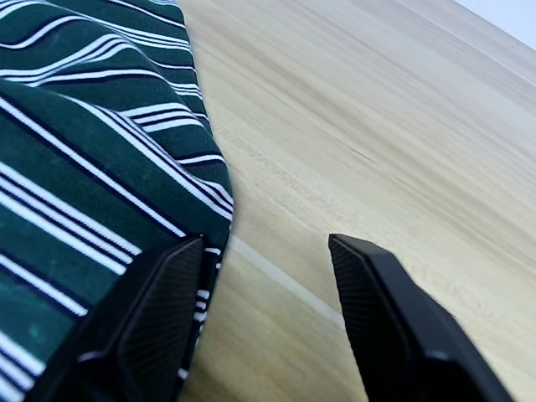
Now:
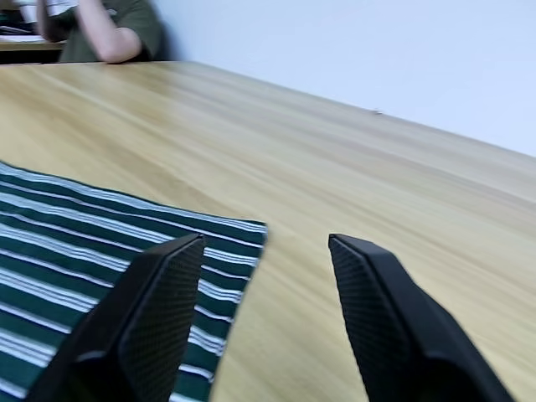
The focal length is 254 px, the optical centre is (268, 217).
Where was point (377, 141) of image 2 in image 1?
out of view
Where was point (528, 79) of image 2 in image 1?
out of view
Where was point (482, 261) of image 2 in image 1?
[421, 75]
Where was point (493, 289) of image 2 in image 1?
[424, 94]
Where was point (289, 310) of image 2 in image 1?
[201, 68]
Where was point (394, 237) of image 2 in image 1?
[338, 40]
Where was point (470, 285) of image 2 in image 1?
[403, 87]
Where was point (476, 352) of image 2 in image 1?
on the gripper
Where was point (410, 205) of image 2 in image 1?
[364, 22]
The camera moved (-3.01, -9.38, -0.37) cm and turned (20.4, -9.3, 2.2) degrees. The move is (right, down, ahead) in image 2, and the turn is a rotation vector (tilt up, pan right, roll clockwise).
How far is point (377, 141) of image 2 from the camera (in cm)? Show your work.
Match in image 1: out of view, so can't triangulate
Depth ≈ 47.8 cm
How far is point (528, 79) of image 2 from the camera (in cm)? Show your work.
Match in image 1: out of view, so can't triangulate
Depth ≈ 43.0 cm
